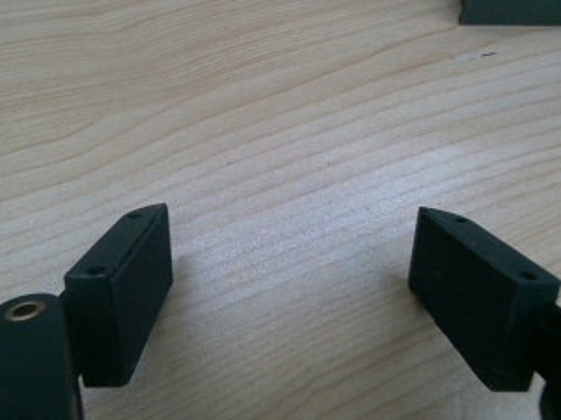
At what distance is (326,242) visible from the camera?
0.117m

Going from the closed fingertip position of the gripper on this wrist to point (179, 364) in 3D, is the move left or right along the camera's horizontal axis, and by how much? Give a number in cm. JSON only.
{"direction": "left", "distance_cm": 2.9}

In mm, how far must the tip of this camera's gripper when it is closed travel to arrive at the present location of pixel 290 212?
9

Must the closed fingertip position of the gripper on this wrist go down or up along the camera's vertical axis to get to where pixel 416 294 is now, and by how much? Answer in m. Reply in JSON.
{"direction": "down", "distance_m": 0.017}

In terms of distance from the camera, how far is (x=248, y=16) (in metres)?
0.166

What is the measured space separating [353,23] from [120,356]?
16.0cm

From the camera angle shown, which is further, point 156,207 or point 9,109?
point 9,109

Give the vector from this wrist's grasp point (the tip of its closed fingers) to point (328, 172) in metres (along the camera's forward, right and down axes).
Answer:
(0.015, 0.013, -0.019)

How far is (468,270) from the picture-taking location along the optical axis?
7.2 centimetres

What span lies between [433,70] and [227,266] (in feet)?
0.375

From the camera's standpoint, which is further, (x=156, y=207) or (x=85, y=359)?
(x=156, y=207)

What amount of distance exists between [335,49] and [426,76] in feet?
0.123

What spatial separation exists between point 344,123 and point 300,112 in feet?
0.054

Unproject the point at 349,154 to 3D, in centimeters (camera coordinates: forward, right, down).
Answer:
(13.2, 2.3, -1.9)

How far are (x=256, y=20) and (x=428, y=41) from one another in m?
0.074

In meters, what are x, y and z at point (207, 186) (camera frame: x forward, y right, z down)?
(0.123, -0.024, -0.008)

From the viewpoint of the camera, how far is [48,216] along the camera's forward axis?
0.114m

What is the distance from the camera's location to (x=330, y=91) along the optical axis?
0.146m

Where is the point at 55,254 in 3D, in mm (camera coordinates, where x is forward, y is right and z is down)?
(108, -67, 13)

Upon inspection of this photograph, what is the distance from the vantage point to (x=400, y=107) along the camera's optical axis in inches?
5.67

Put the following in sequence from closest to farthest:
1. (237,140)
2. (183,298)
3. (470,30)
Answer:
(183,298) < (237,140) < (470,30)

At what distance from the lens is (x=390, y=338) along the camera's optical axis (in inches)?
4.11

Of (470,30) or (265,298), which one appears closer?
(265,298)

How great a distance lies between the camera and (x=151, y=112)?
0.448ft

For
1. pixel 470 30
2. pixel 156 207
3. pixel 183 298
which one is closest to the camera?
pixel 156 207

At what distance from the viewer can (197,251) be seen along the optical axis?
0.112 metres
